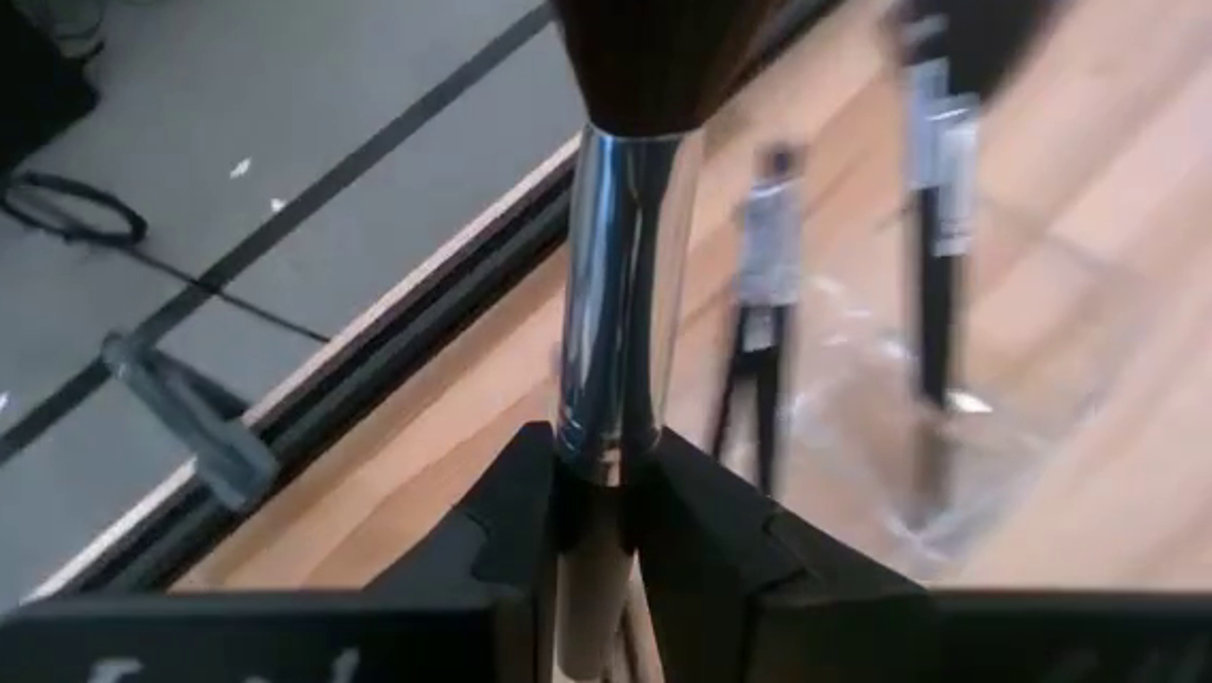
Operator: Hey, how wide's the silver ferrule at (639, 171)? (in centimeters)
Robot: 1.3 cm
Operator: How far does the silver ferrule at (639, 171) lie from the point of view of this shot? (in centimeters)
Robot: 6.9 cm
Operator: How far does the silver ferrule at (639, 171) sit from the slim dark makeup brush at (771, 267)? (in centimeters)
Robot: 10.5 cm
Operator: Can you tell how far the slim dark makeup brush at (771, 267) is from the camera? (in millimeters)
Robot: 164 mm
